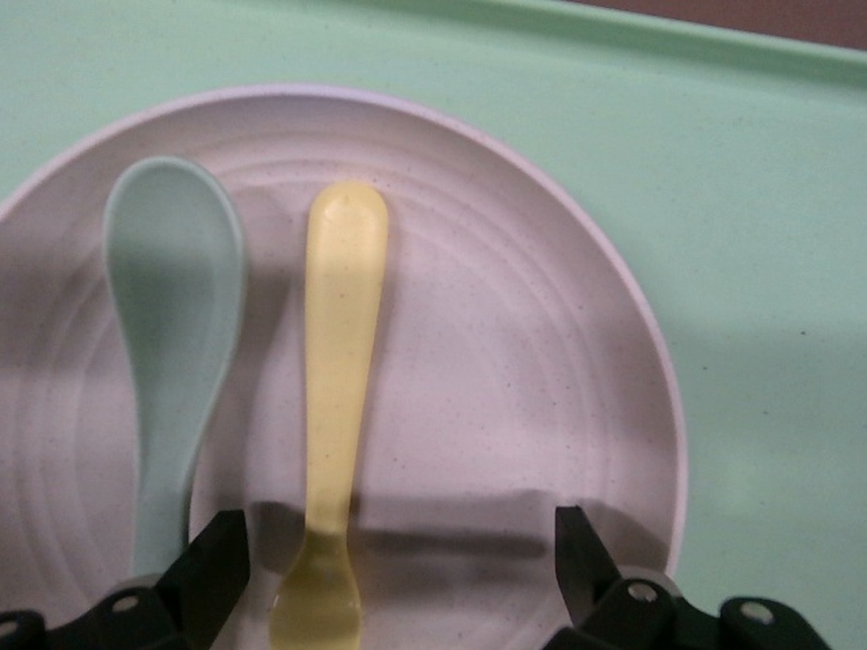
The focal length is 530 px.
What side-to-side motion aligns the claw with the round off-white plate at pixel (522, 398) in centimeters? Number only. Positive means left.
-3.6
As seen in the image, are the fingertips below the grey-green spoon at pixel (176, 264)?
yes
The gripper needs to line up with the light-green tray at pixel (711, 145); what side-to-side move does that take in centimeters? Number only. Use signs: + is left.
-9.1
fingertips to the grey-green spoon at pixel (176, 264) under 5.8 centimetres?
no
